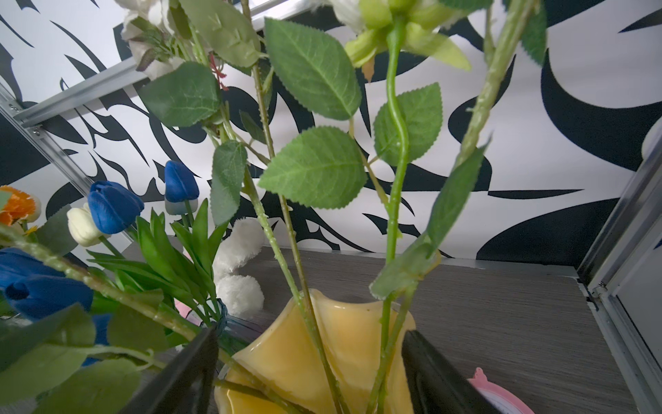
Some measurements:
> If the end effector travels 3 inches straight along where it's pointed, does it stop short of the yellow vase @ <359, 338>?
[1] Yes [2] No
2
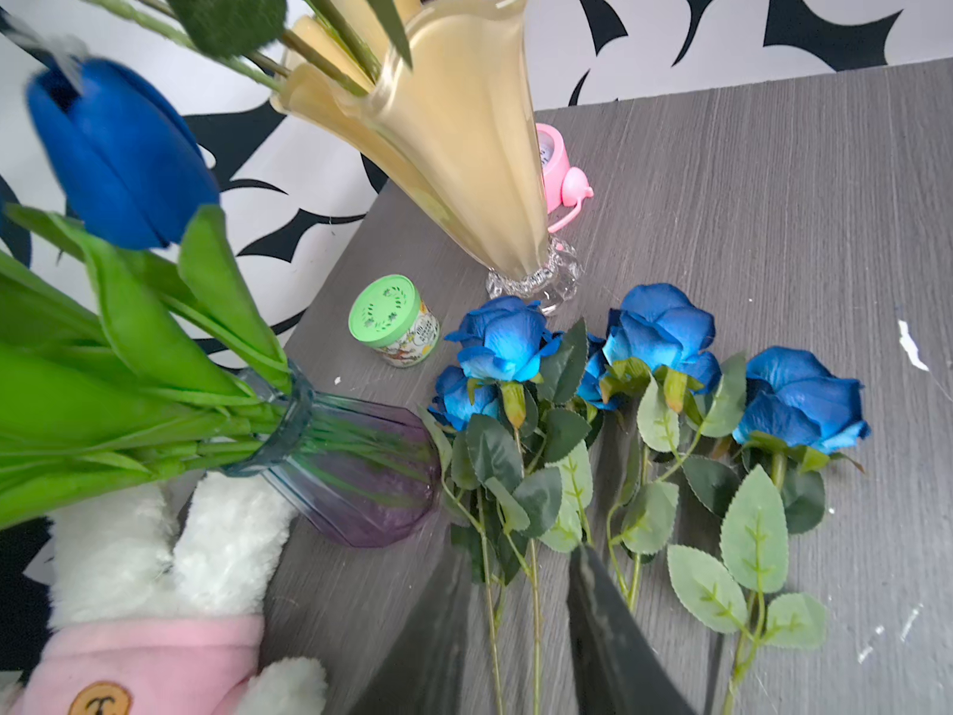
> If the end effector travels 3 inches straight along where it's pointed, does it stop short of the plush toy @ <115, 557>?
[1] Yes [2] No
1
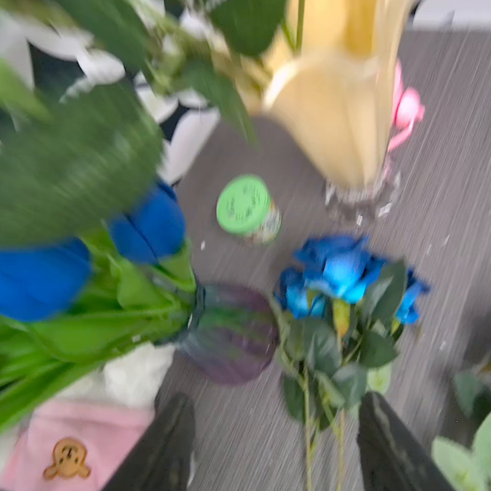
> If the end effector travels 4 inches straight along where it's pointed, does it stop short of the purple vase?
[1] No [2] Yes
2
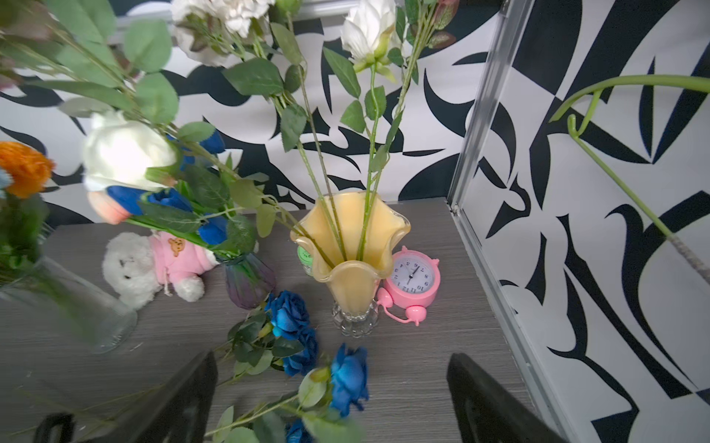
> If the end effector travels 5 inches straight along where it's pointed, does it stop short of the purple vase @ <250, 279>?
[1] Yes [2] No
1
